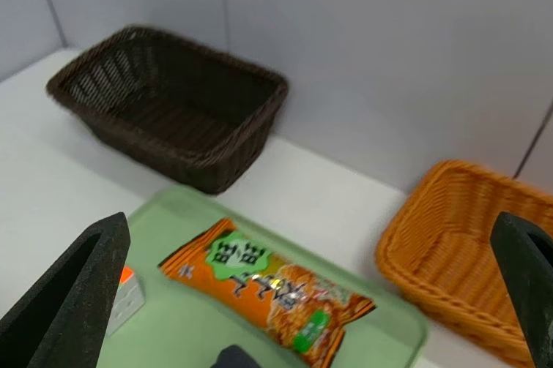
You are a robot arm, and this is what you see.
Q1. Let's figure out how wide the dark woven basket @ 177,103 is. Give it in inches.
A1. 7.5in

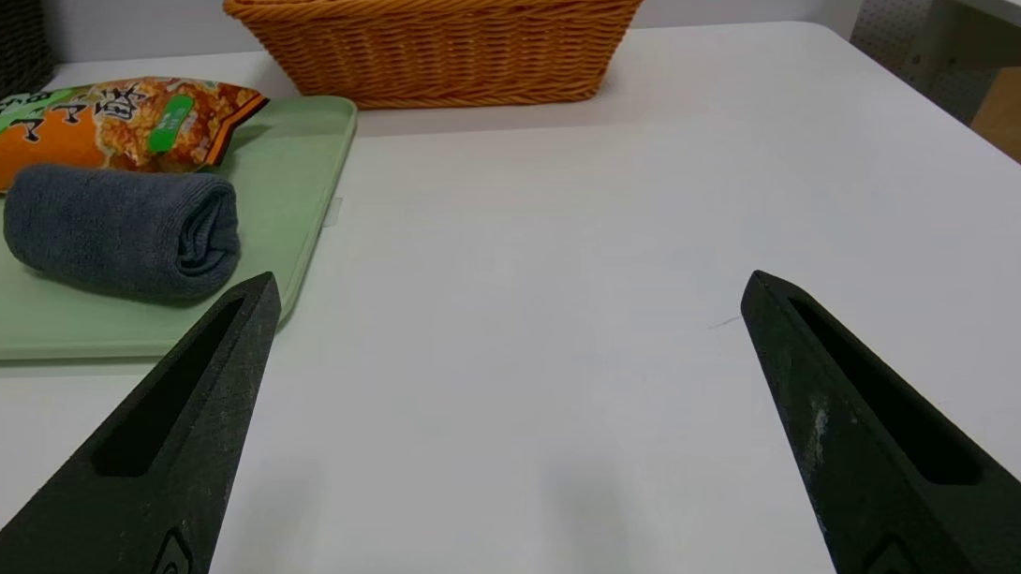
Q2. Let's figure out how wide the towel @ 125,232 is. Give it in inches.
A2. 2.3in

